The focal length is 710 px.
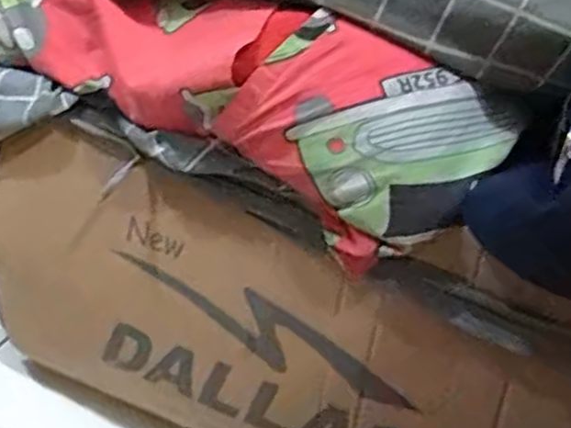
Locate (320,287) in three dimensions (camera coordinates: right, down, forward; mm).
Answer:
(27, 55, 537)

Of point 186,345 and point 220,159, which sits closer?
point 220,159

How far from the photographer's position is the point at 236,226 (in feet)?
1.854

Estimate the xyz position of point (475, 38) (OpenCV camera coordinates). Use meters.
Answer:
(0.139, -0.128, 0.506)

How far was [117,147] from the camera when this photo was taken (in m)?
0.616

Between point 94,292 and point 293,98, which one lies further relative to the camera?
point 94,292

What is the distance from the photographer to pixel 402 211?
47.4 cm

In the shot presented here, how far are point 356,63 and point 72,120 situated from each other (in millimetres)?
283

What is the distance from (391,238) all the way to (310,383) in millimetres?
154

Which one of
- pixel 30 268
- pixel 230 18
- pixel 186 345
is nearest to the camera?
pixel 230 18

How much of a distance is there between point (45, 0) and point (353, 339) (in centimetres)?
39.1

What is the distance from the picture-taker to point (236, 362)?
0.595 meters

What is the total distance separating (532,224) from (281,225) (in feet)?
0.602

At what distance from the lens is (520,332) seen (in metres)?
0.470

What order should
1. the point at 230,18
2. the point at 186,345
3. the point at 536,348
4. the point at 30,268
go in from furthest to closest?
the point at 30,268 → the point at 186,345 → the point at 230,18 → the point at 536,348

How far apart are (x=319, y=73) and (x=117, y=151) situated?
220 mm

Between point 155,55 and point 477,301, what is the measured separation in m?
0.306

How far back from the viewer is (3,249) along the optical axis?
68.9 cm

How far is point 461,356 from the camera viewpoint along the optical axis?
1.649 ft

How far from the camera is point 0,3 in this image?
2.140 ft

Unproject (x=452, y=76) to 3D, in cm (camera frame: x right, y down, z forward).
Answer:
(11.5, -9.4, 47.9)

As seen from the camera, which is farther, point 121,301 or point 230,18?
point 121,301

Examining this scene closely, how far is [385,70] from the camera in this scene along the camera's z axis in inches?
18.65
